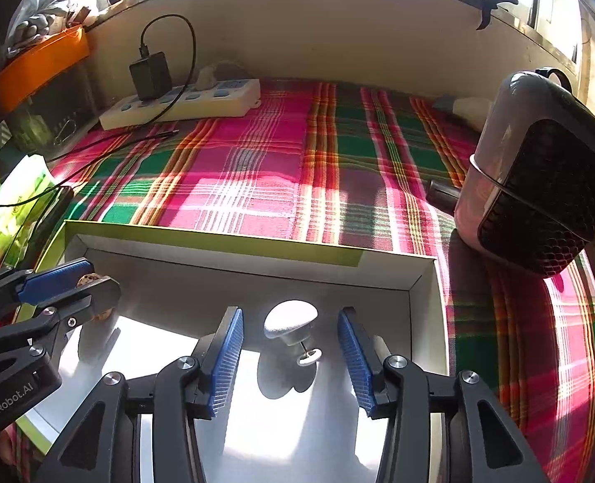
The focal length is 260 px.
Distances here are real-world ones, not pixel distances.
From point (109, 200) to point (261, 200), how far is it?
150mm

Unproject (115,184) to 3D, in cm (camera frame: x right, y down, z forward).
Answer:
(-18.2, -5.9, 20.4)

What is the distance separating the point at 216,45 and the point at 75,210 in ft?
1.050

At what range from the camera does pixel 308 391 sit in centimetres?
10.7

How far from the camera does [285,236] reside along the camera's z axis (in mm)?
163

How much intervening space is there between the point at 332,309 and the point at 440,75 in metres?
0.393

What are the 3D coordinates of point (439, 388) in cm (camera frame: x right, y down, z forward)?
(4.8, 4.9, 6.5)

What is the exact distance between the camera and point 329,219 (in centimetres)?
17.2

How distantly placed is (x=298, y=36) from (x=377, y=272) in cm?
36.3

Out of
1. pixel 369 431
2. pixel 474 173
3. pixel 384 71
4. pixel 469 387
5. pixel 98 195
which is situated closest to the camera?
pixel 469 387

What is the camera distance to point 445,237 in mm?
163

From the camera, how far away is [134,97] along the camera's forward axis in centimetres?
30.1

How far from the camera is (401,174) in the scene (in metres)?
0.205

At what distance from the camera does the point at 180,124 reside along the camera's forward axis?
0.874 ft

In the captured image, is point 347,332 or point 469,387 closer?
point 469,387

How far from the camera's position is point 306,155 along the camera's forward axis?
21.7cm

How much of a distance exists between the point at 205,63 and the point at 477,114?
1.363ft

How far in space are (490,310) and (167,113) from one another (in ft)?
1.276

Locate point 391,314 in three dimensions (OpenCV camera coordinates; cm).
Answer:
(5.2, 3.9, 12.9)

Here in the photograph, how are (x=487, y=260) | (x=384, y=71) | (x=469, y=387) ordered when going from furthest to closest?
(x=384, y=71) → (x=487, y=260) → (x=469, y=387)

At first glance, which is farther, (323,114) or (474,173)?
(323,114)

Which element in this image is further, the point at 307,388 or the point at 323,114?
the point at 323,114

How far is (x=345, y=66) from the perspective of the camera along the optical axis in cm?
32.0
